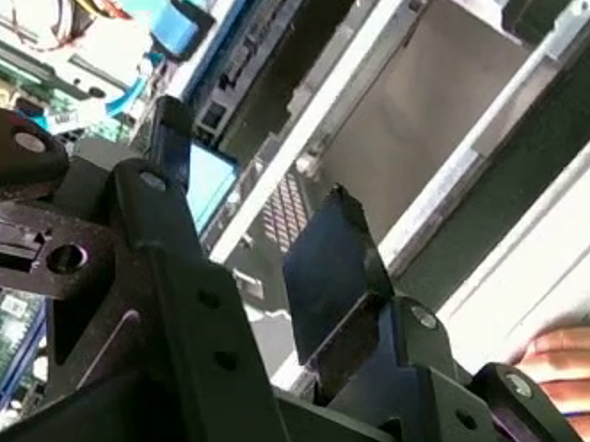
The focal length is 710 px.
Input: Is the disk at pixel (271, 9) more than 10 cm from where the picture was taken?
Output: Yes.
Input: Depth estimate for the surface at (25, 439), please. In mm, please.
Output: 68 mm.
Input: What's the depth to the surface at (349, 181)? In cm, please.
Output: 33 cm.
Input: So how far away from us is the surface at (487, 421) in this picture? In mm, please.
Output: 102 mm.
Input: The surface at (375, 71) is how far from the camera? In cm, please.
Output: 36 cm.
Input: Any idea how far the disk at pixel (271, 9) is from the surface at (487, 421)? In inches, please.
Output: 5 in.
